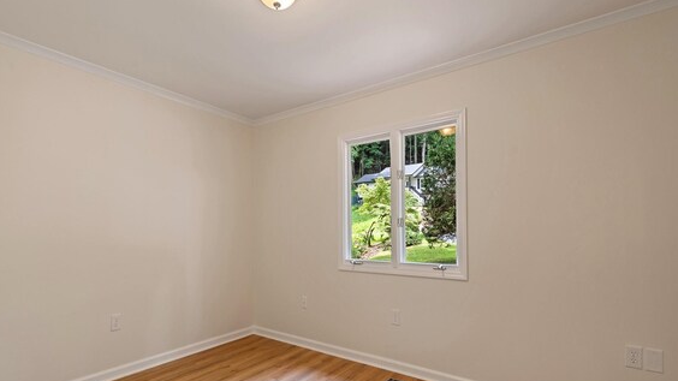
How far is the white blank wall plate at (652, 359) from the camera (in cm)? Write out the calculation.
Edge pixels: (652, 348), (652, 372)
Physical size ≈ 13.6 cm
Size in pixels = 372 − 348 = 24 px
Focal length ≈ 340 px
Depth = focal length × physical size ÷ size in pixels = 340 × 13.6 ÷ 24 = 192.7 cm
